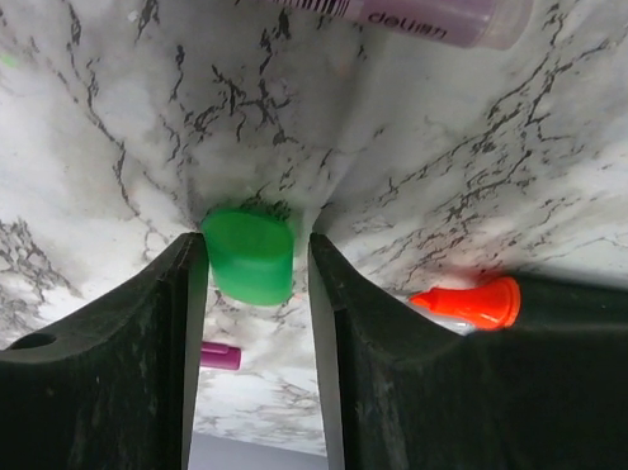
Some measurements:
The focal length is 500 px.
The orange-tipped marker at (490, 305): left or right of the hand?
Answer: right
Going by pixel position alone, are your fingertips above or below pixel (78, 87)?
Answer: below
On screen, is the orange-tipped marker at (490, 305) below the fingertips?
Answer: yes
